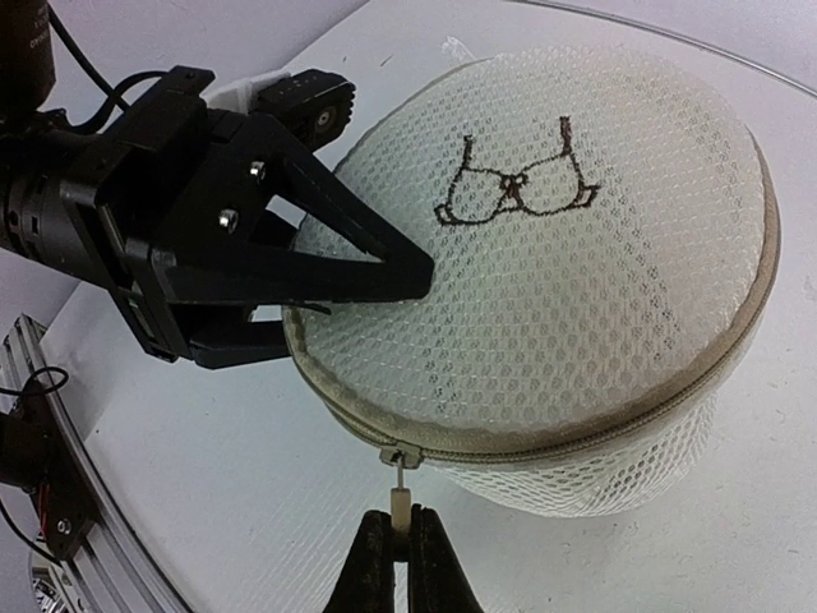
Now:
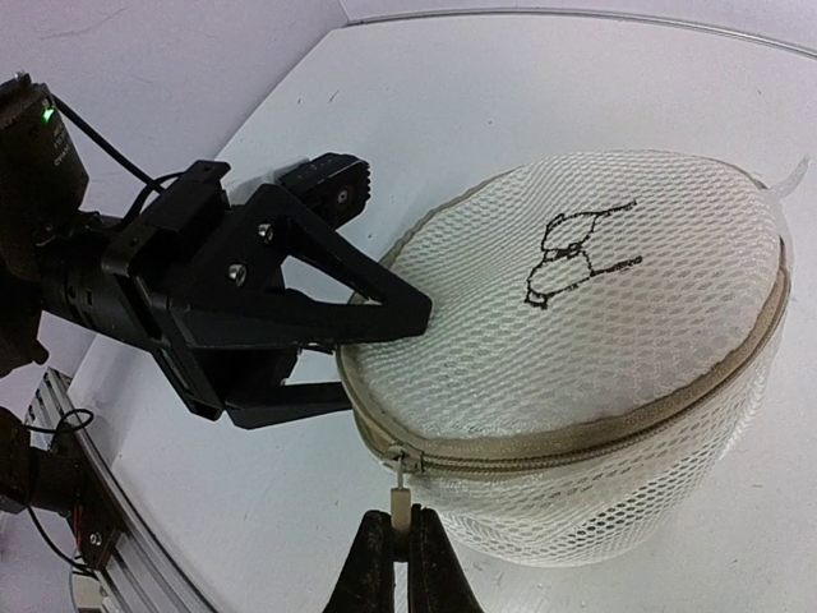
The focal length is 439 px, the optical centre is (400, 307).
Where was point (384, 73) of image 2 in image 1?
[447, 47]
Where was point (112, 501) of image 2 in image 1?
[85, 483]
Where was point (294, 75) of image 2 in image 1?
[339, 30]
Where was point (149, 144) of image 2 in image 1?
hidden
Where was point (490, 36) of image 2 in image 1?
[567, 33]
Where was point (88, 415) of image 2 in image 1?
[62, 376]
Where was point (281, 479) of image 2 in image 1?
[300, 493]
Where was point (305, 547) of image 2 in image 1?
[324, 574]
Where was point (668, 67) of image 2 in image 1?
[749, 110]
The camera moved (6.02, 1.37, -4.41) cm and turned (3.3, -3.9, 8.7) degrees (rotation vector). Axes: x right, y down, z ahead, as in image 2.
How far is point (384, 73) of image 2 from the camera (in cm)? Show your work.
Same point in image 1: (447, 47)
Lens distortion: too large to triangulate
Depth by eye ≈ 49.7 cm
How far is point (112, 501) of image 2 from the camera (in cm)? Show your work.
Same point in image 1: (85, 483)
Lens distortion: too large to triangulate
Depth by eye ≈ 33.9 cm
